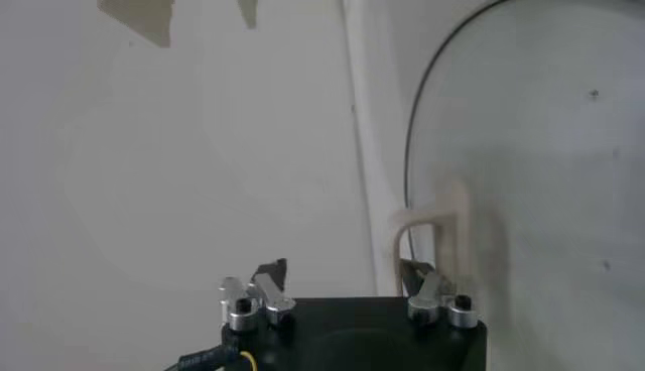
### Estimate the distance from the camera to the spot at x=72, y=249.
Roughly 0.514m from the viewpoint.

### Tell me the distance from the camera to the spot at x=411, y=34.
Approximately 0.269m.

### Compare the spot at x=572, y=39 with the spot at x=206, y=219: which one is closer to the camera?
The spot at x=572, y=39 is closer.

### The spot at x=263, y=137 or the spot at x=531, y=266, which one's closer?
Should be the spot at x=531, y=266.

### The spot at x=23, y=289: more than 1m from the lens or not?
Nope

